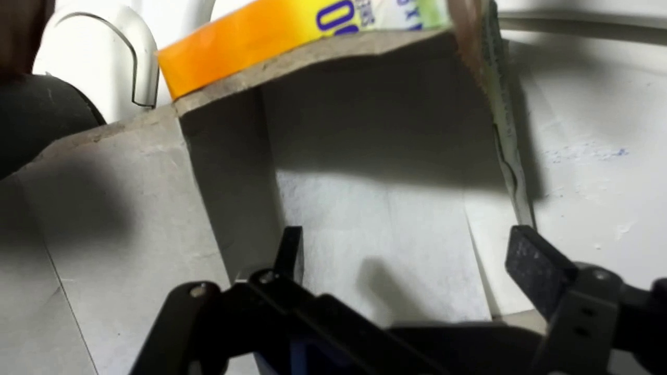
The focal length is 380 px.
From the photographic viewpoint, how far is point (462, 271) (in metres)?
0.214

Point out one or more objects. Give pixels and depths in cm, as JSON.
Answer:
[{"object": "pale sheet", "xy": [374, 218], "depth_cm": 20.8}]

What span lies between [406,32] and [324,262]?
0.137 meters

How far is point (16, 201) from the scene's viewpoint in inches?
7.39

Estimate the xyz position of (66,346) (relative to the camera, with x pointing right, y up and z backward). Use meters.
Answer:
(-0.141, -0.082, -0.201)

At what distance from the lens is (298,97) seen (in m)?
0.193

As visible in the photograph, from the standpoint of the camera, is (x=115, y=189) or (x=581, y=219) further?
(x=581, y=219)

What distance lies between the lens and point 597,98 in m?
0.201

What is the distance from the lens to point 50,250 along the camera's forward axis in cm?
19.3

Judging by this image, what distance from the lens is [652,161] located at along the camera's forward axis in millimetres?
198

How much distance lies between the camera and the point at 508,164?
0.626ft

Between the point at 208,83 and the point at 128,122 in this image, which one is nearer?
the point at 208,83

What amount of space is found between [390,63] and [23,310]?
0.226m

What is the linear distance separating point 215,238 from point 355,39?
0.331 feet

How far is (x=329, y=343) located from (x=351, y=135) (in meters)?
0.132

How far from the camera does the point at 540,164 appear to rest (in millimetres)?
217

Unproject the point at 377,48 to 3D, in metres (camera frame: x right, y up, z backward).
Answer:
(0.011, 0.038, -0.101)

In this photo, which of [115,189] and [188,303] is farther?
[115,189]
